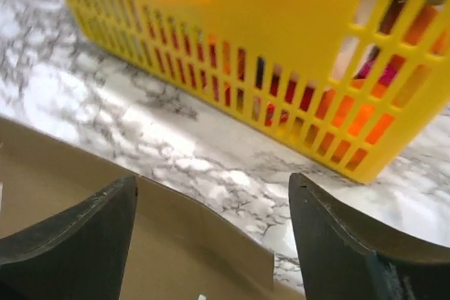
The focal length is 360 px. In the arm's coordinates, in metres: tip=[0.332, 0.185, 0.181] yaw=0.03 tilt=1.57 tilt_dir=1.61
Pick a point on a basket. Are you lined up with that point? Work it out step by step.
Basket: pixel (329, 30)
Spot straight below the gripper: (212, 290)
Error right in the image ≈ 0.072 m
Error up in the image ≈ 0.114 m
Image right, in the arm's axes = (cos(yaw), sin(yaw)) = (cos(0.03), sin(0.03)) = (1.000, 0.030)
Image up, in the arm's axes = (-sin(yaw), cos(yaw)) = (-0.030, 1.000)
Move = error right × image right + error up × image up = 0.072 × (1.000, 0.030) + 0.114 × (-0.030, 1.000) = (0.069, 0.116) m
Goal = tip + move = (0.332, 0.185) + (0.069, 0.116) = (0.401, 0.301) m
Length of the move = √(0.069² + 0.116²) = 0.135 m
Lined up (within 0.02 m)? 0.135 ≥ 0.02, so no
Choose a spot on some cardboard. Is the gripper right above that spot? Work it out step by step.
Cardboard: pixel (189, 257)
Spot straight below the gripper: (212, 290)
Error right in the image ≈ -0.017 m
Error up in the image ≈ 0.021 m
Image right, in the arm's axes = (cos(yaw), sin(yaw)) = (cos(0.03), sin(0.03)) = (1.000, 0.030)
Image up, in the arm's axes = (-sin(yaw), cos(yaw)) = (-0.030, 1.000)
Move = error right × image right + error up × image up = -0.017 × (1.000, 0.030) + 0.021 × (-0.030, 1.000) = (-0.018, 0.020) m
Goal = tip + move = (0.332, 0.185) + (-0.018, 0.020) = (0.314, 0.205) m
Length of the move = √((-0.018)² + 0.020²) = 0.027 m
Lined up (within 0.02 m)? 0.027 ≥ 0.02, so no
